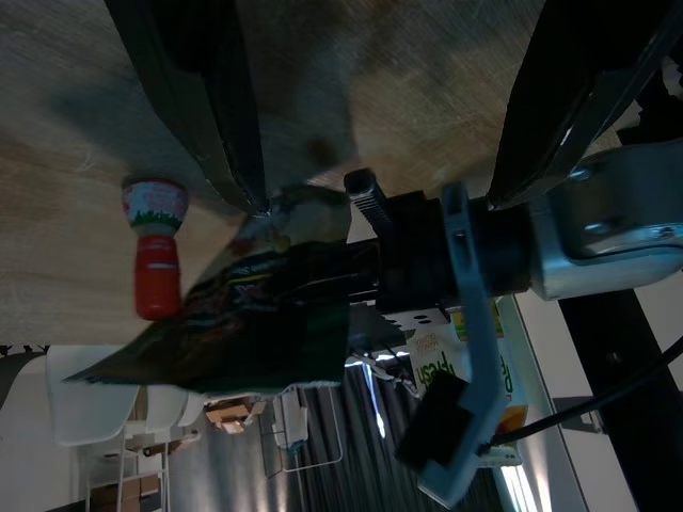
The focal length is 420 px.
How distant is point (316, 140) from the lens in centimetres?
27.5

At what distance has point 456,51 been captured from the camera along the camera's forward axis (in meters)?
0.227

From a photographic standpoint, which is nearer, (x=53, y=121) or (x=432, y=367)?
(x=53, y=121)

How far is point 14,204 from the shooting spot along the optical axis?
10.97 inches

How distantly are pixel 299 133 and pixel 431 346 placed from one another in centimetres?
21.1

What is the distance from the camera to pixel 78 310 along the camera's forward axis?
1.585 ft

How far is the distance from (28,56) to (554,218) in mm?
240

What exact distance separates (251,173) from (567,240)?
145mm

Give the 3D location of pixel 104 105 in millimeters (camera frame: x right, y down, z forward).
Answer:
(-124, -82, 217)

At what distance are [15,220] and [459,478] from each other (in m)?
0.325

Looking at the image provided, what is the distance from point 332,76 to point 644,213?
6.27 inches

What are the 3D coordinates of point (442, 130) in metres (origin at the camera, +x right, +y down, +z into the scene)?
(0.067, -0.092, 0.291)

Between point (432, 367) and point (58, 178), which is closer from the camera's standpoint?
point (58, 178)

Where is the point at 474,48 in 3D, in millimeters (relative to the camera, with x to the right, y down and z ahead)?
(69, -116, 227)

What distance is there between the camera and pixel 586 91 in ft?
0.222

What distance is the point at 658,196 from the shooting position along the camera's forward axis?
6.45 inches

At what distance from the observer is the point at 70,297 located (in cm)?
44.3

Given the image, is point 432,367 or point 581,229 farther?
point 432,367

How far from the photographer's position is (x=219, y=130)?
7.3cm

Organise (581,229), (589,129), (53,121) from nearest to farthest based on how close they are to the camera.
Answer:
1. (589,129)
2. (581,229)
3. (53,121)

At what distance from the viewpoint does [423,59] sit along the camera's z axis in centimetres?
22.8

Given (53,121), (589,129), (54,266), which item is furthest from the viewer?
(54,266)
